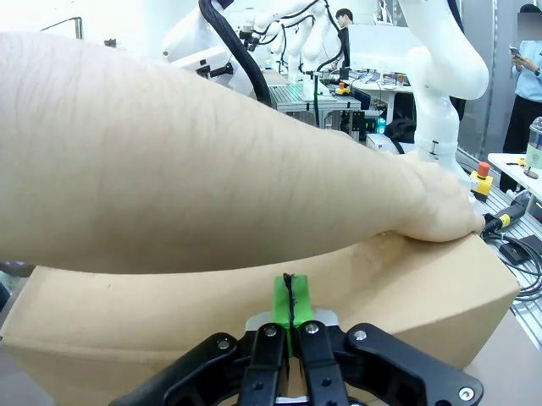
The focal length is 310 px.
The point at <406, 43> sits 188.2cm from the camera.
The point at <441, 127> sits 60.3cm from the camera.
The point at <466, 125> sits 313.0cm from the camera.
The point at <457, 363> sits 19.3cm from the camera.
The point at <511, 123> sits 169.3cm from the camera.
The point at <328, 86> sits 237.5cm from the camera.
